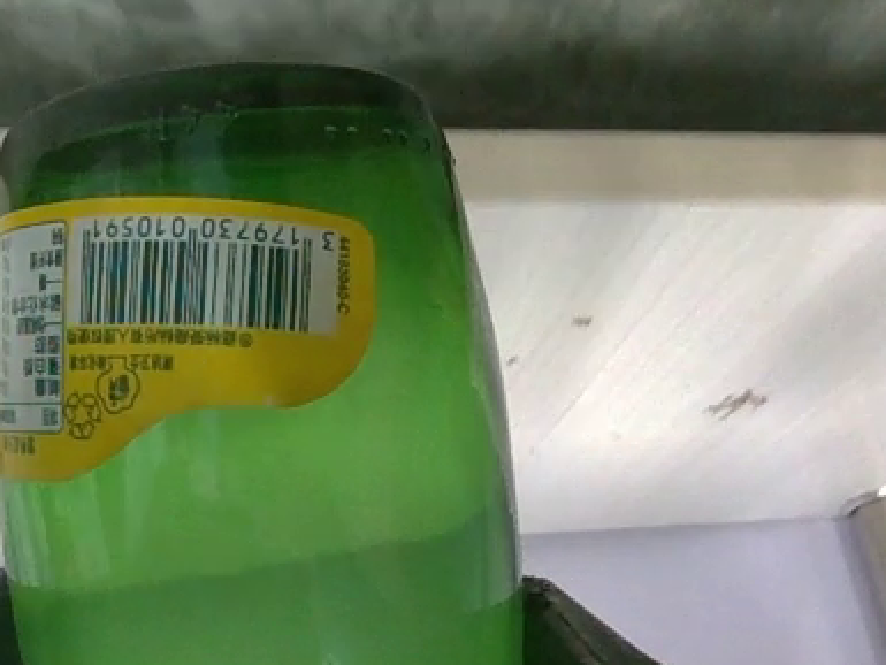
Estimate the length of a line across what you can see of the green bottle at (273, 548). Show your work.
Real span: about 6.1 cm
Edge pixels: (8, 569), (517, 530)
Span in the image = sqrt((517 - 8)^2 + (569 - 530)^2) = 510 px
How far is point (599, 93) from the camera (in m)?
0.245
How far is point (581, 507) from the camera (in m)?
0.341
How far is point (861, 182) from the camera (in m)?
0.192
